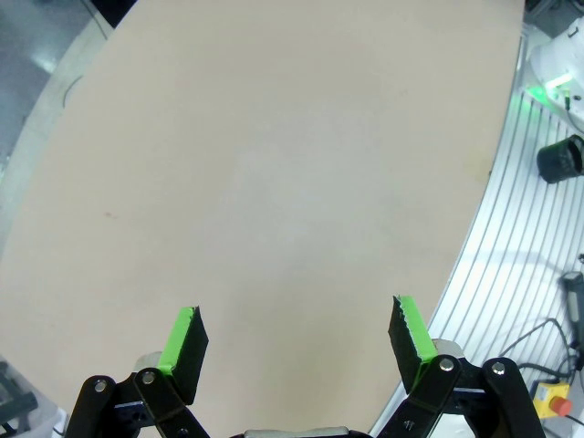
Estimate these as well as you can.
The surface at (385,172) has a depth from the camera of 15.8 inches.
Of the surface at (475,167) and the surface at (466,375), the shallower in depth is the surface at (466,375).
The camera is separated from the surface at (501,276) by 21.0 inches.
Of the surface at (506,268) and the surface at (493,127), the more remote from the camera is the surface at (506,268).
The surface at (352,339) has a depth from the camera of 15.2 inches.
